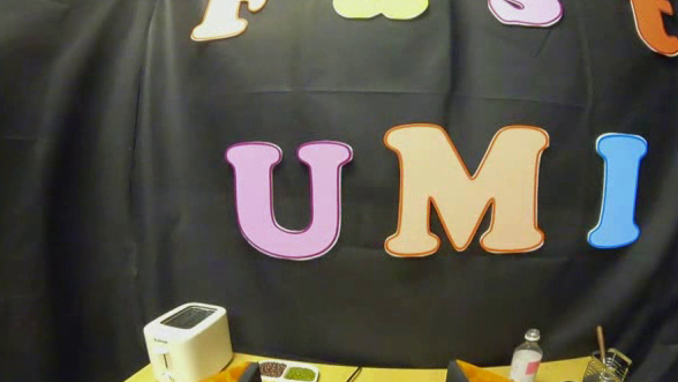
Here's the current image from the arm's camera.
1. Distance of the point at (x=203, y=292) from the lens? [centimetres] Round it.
86
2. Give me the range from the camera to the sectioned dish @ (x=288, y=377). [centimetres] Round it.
71
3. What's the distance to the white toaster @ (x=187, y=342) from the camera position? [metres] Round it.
0.62
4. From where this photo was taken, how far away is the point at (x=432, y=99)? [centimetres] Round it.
70
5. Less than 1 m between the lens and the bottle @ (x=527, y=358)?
Yes.
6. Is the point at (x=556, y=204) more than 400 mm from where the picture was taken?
Yes.
